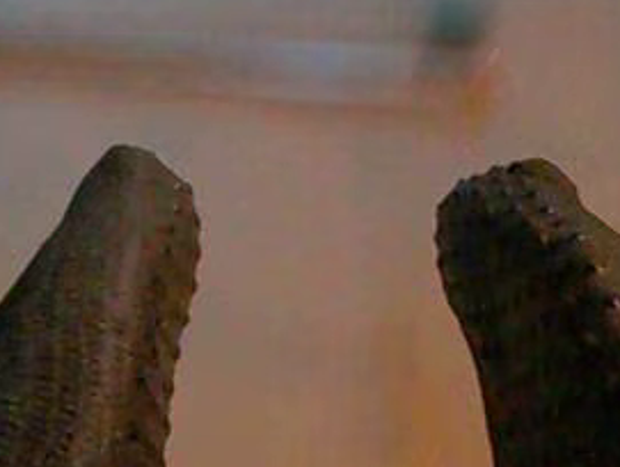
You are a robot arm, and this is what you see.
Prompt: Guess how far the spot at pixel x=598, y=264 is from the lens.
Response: about 7.6 centimeters

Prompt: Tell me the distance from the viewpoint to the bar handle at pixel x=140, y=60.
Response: about 27.2 centimeters

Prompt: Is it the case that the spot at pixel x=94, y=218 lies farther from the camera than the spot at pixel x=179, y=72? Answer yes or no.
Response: no

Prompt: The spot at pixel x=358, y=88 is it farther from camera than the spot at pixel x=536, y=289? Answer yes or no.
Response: yes

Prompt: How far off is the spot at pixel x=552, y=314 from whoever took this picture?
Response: about 7.9 centimeters

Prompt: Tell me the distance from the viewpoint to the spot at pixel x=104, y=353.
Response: about 6.8 centimeters

